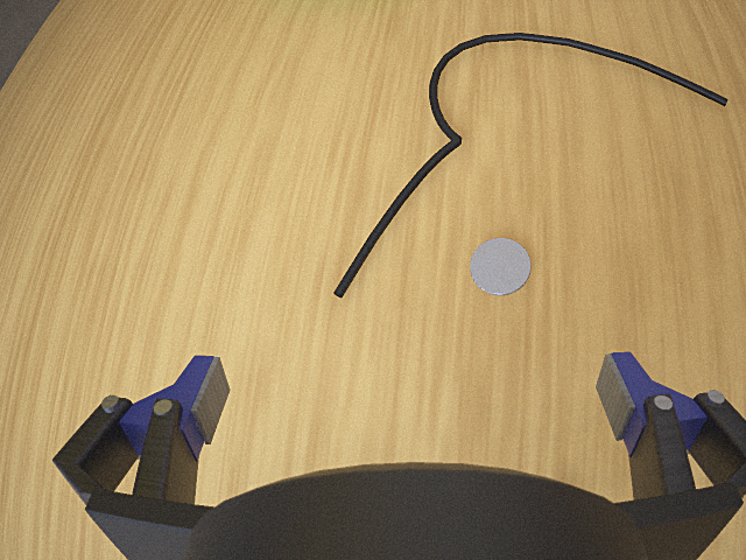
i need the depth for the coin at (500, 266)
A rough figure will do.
approx. 18 cm
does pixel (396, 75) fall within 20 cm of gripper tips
yep
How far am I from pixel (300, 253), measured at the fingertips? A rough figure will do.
approx. 10 cm
